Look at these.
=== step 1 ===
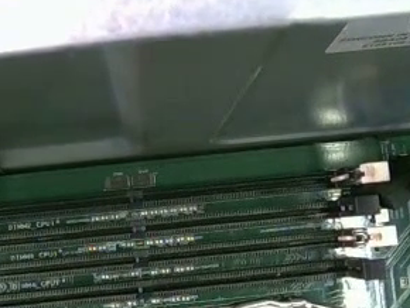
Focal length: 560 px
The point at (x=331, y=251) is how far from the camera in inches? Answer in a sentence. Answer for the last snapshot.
The point at (x=331, y=251) sits 7.7 in from the camera.

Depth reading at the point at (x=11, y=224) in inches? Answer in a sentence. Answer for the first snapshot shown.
The depth of the point at (x=11, y=224) is 7.4 in.

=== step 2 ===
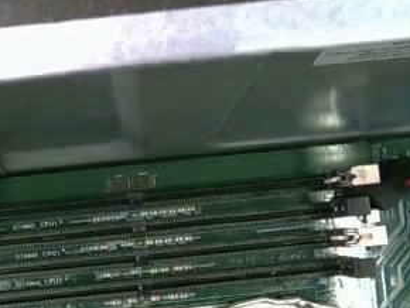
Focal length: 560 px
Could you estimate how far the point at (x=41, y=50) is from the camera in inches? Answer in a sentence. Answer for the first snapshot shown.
The depth of the point at (x=41, y=50) is 1.9 in.

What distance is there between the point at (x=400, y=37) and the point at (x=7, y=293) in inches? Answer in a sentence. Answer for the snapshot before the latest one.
The point at (x=7, y=293) lies at a distance from the point at (x=400, y=37) of about 5.8 in.

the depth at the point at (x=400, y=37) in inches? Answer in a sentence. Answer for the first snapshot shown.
The range from the camera to the point at (x=400, y=37) is 3.9 in.

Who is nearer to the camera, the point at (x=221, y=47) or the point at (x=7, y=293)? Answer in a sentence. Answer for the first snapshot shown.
Depth-wise, of the point at (x=221, y=47) and the point at (x=7, y=293), the nearer is the point at (x=221, y=47).

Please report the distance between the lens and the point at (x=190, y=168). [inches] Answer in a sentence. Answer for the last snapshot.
The point at (x=190, y=168) is at a depth of 8.0 in.

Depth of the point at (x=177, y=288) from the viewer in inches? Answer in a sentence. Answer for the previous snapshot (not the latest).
Looking through the camera, the point at (x=177, y=288) is about 7.4 in away.

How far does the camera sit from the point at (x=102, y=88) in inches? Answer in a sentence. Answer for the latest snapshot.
The point at (x=102, y=88) sits 4.4 in from the camera.

